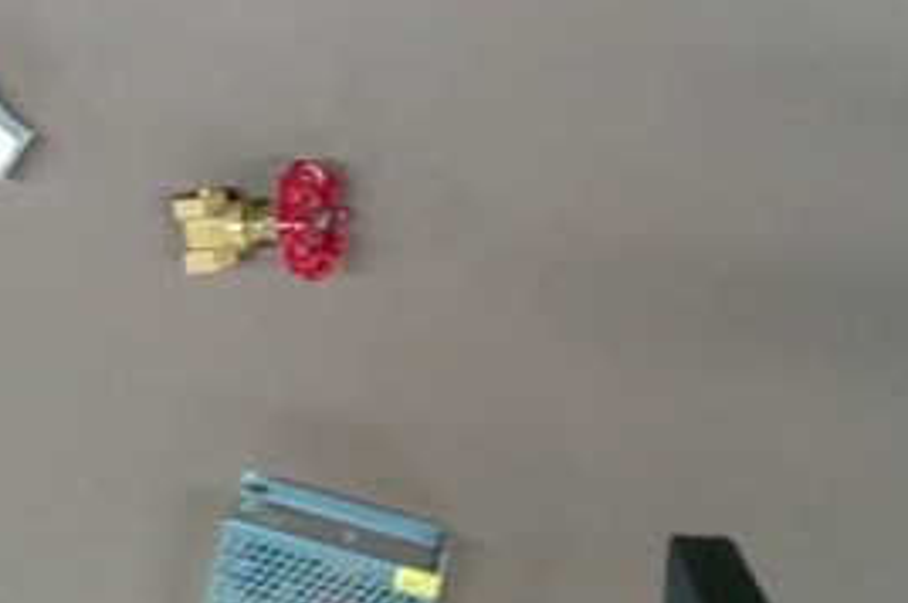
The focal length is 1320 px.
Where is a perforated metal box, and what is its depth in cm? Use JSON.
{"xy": [323, 591], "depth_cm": 58.7}
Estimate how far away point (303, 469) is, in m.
0.61
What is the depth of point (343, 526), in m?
0.60
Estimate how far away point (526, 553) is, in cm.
61.0
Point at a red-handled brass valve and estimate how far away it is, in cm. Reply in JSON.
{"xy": [225, 225], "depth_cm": 57.6}
